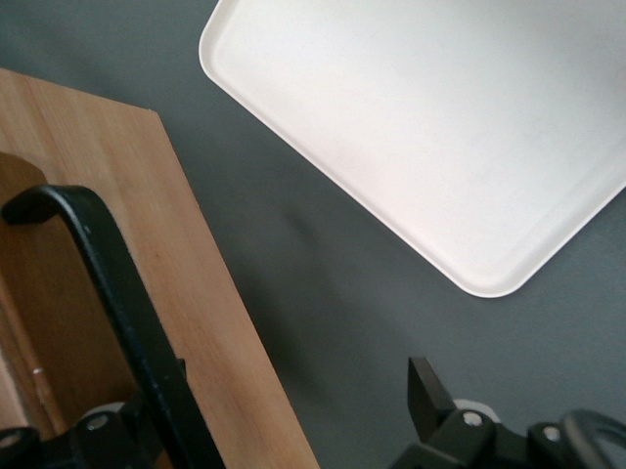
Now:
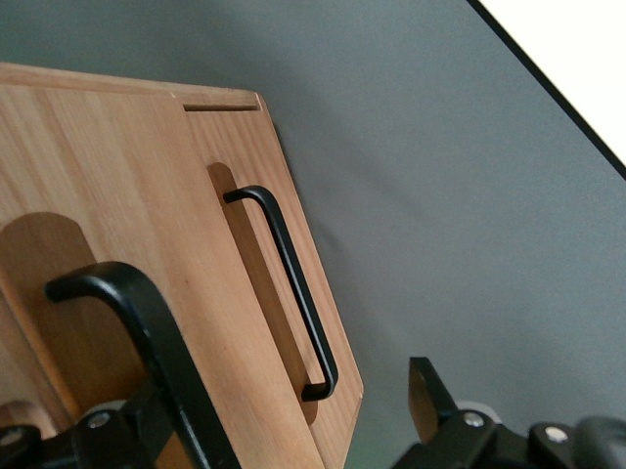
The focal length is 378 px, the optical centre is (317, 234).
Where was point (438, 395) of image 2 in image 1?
on the gripper
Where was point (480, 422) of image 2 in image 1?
on the gripper
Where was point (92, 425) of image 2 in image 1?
on the gripper
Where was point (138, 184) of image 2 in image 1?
moved
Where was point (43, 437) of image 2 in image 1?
on the gripper
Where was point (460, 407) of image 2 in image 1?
on the gripper
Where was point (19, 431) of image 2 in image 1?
on the gripper
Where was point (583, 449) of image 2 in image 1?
on the gripper
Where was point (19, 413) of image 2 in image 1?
on the gripper
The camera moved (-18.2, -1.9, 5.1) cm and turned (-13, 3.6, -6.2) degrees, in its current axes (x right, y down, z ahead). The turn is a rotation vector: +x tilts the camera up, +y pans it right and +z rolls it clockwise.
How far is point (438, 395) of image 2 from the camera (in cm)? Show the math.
Match in image 1: it moves with the camera, so can't triangulate
Estimated depth ~ 10.9 cm
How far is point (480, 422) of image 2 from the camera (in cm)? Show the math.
Match in image 1: it moves with the camera, so can't triangulate
Estimated depth ~ 9.2 cm
